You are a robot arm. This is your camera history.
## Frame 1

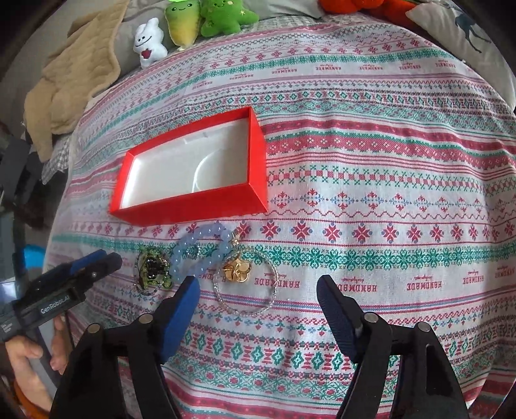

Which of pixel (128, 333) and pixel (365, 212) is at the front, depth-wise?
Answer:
pixel (128, 333)
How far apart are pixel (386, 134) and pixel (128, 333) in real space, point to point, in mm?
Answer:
~276 millimeters
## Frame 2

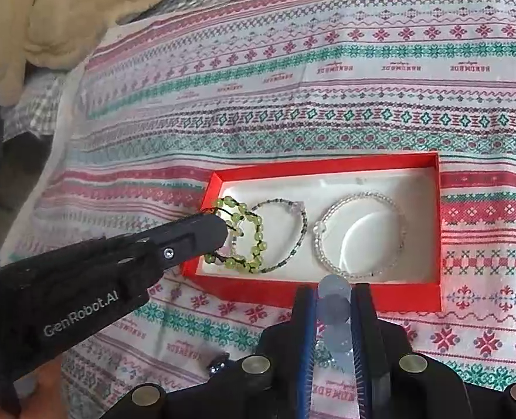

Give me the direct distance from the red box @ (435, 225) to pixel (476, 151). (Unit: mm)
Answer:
~99 millimeters
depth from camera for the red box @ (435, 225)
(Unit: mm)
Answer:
~204 millimeters
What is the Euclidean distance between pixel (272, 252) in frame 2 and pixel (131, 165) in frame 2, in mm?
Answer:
~270 millimeters
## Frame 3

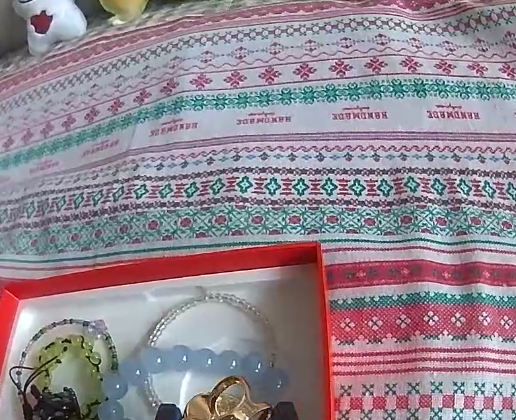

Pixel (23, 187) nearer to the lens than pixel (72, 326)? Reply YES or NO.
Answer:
NO
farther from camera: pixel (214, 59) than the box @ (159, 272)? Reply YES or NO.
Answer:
YES
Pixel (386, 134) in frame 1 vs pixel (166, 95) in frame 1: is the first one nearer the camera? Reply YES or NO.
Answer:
YES
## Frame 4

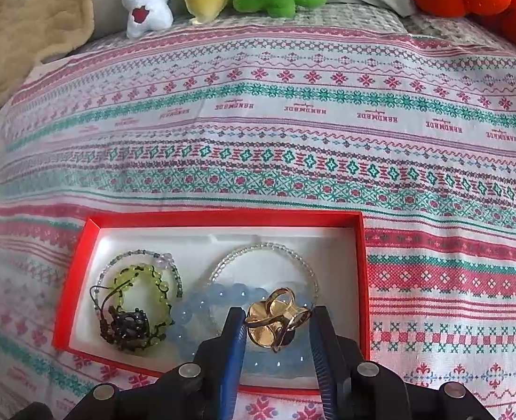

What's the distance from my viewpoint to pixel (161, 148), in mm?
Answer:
~259 millimeters
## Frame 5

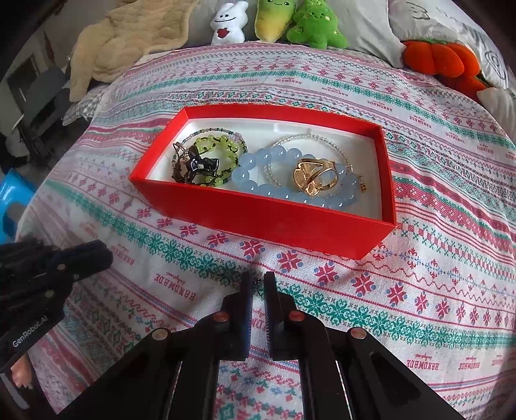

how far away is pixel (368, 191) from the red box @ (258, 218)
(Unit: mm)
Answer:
~74 millimeters
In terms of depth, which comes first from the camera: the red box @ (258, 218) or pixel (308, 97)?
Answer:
the red box @ (258, 218)
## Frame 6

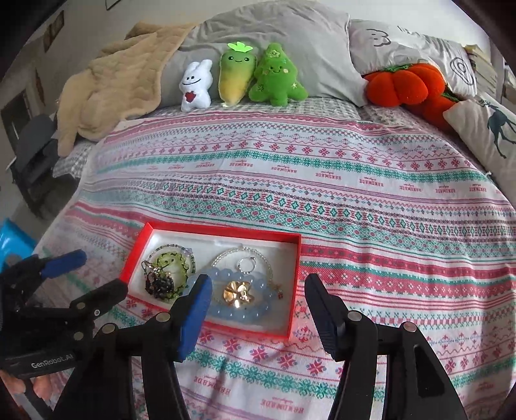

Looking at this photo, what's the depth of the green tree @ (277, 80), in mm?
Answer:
~432 millimeters
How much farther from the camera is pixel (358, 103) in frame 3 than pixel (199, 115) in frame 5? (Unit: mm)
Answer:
135 millimeters
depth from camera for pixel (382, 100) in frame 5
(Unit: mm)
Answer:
~213 millimeters
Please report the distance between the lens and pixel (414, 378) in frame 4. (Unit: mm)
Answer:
~132 millimeters
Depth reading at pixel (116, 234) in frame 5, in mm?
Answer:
~165 millimeters
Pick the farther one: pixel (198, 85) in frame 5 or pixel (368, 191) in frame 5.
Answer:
pixel (198, 85) in frame 5
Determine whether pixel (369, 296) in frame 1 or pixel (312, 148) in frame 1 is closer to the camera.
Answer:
pixel (369, 296) in frame 1
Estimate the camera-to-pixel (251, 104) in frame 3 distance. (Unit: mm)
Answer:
~317 millimeters
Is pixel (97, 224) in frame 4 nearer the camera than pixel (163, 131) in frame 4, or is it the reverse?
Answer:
pixel (97, 224) in frame 4
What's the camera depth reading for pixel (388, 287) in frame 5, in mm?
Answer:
~116 millimeters
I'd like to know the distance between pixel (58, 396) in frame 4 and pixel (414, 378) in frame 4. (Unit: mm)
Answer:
~264 millimeters
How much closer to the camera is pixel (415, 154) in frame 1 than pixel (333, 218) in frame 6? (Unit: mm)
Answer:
89 millimeters
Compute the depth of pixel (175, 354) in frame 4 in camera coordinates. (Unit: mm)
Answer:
~138 millimeters
